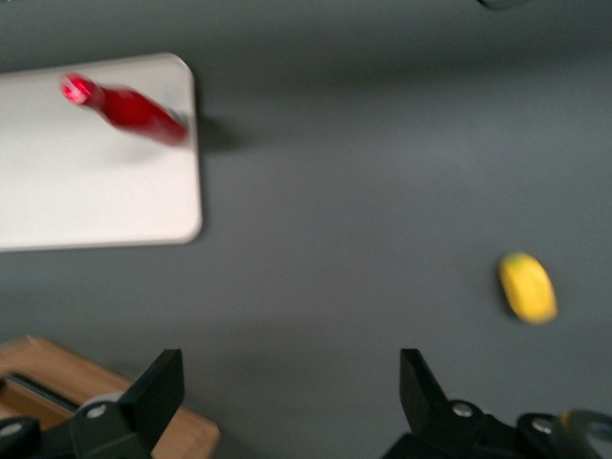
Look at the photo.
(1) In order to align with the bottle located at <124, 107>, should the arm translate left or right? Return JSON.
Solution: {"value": "left"}
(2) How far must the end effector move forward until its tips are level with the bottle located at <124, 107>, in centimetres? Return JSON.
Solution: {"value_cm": 27.8}
